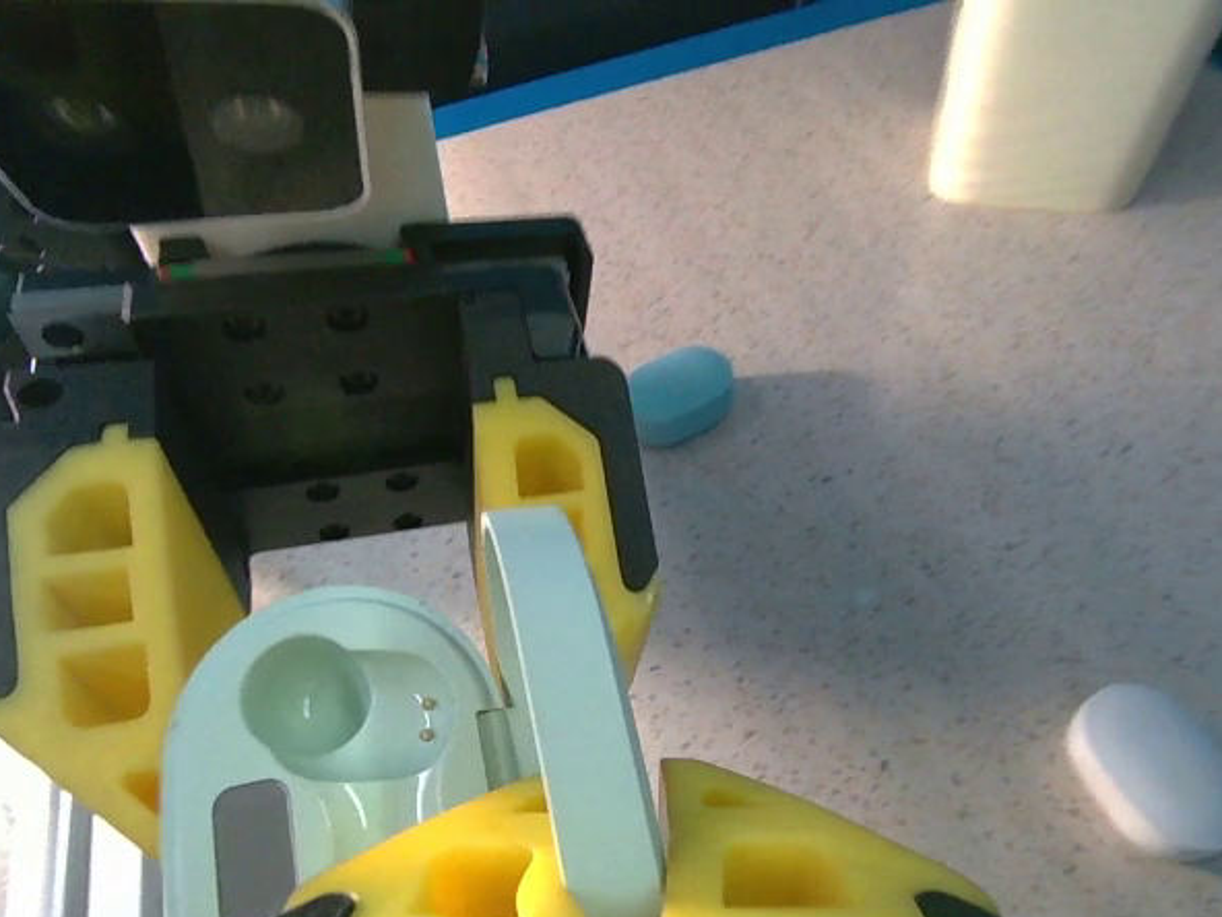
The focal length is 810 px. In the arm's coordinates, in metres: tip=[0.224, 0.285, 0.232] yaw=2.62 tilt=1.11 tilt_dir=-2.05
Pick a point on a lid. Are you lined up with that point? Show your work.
Lid: pixel (566, 705)
Going straight down, the gripper lands at: (632, 804)
Offset right in the picture ≈ -0.003 m
Offset up in the picture ≈ -0.001 m
Picture right, in the arm's axes = (cos(yaw), sin(yaw)) = (cos(2.62), sin(2.62)) = (-0.867, 0.498)
Picture up, in the arm's axes = (-sin(yaw), cos(yaw)) = (-0.498, -0.867)
Move = offset right × picture right + offset up × picture up = -0.003 × (-0.867, 0.498) + (-0.001) × (-0.498, -0.867) = (0.003, -0.001) m
New position = tip + move = (0.224, 0.285) + (0.003, -0.001) = (0.227, 0.284) m
Length of the move = √(0.003² + (-0.001)²) = 0.003 m
Lined up (within 0.02 m)? 0.003 < 0.02, so yes
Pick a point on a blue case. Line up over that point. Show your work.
Blue case: pixel (680, 395)
Going straight down, the gripper lands at: (632, 804)
Offset right in the picture ≈ 0.011 m
Offset up in the picture ≈ 0.250 m
Picture right, in the arm's axes = (cos(yaw), sin(yaw)) = (cos(2.62), sin(2.62)) = (-0.867, 0.498)
Picture up, in the arm's axes = (-sin(yaw), cos(yaw)) = (-0.498, -0.867)
Move = offset right × picture right + offset up × picture up = 0.011 × (-0.867, 0.498) + 0.250 × (-0.498, -0.867) = (-0.134, -0.211) m
New position = tip + move = (0.224, 0.285) + (-0.134, -0.211) = (0.090, 0.074) m
Length of the move = √((-0.134)² + (-0.211)²) = 0.250 m
Lined up already (within 0.02 m)? 0.250 ≥ 0.02, so no
